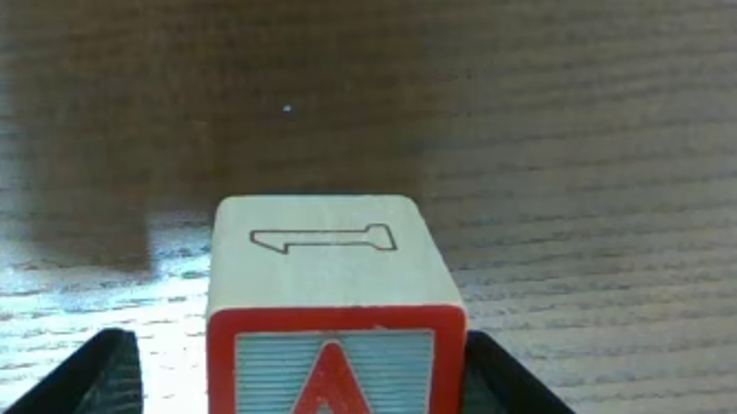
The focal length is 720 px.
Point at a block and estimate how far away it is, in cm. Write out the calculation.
Position in the image: (337, 319)
Edge pixels: (206, 353), (461, 353)
Size in pixels = 461 - 206 = 255 px
True size: about 2.9 cm
Distance from the camera = focal length * true size / size in pixels = 720 * 2.9 / 255 = 8.2 cm
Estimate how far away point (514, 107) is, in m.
0.106
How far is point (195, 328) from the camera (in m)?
0.114
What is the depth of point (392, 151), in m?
0.107
